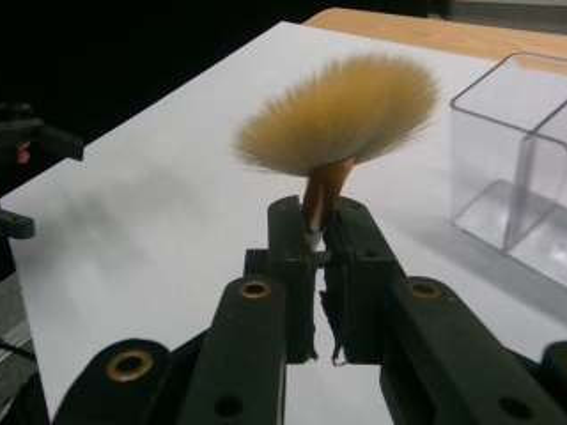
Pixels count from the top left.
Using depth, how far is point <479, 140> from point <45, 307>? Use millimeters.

Looks like 369 millimeters.

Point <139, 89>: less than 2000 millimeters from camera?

yep

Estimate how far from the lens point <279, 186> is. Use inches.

Depth: 14.2 inches.

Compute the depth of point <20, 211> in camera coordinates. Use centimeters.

About 46.3 centimeters from the camera.

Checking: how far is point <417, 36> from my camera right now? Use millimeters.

It's 514 millimeters away.

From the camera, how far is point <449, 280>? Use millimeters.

That's 250 millimeters.

